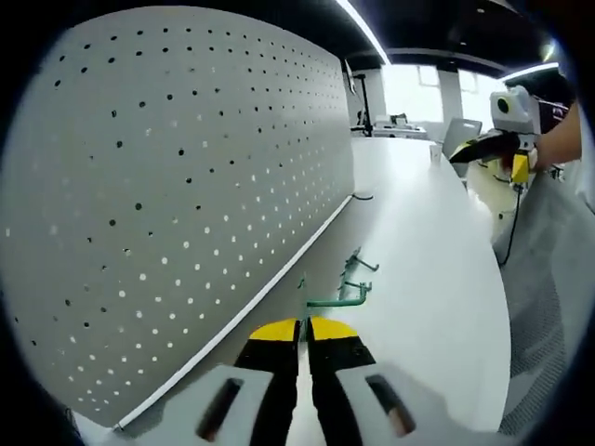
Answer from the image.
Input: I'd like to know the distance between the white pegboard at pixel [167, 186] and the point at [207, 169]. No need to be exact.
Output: ~4 centimeters
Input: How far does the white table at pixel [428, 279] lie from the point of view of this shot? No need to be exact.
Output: ~23 centimeters
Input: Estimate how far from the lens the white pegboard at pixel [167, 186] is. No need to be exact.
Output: ~13 centimeters
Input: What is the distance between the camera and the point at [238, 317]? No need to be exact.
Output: ~23 centimeters
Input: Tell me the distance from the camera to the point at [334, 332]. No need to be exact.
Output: ~8 centimeters
